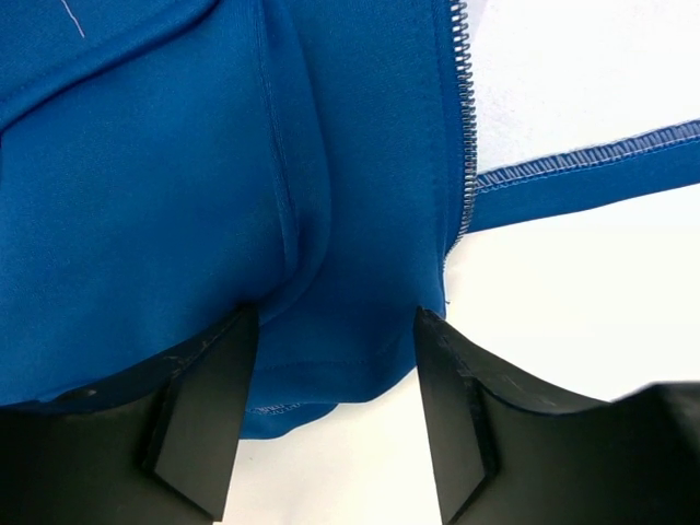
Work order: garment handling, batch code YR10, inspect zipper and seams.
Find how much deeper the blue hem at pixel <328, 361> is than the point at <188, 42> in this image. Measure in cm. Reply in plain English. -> by 3.7 centimeters
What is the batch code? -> YR10
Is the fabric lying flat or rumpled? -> The fabric is rumpled, with several folds.
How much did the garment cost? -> Can't tell from the photo.
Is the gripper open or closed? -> The gripper is open.
